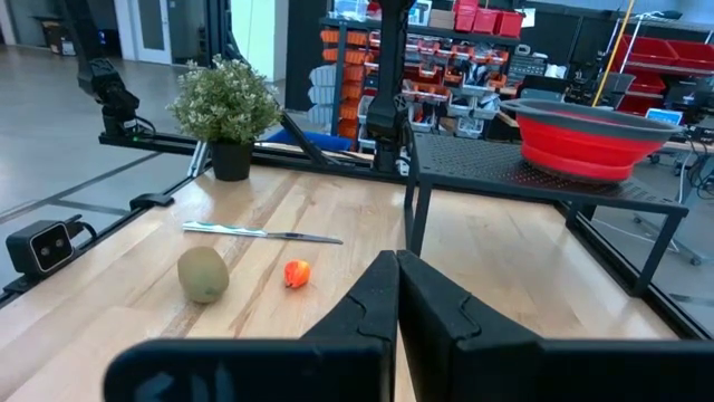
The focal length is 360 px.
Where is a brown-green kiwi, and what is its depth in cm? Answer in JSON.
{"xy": [202, 264], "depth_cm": 37.5}
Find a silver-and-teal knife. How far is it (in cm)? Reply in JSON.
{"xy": [192, 227], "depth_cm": 51.3}
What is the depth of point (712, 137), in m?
2.206
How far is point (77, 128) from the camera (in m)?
3.469
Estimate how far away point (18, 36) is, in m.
5.264
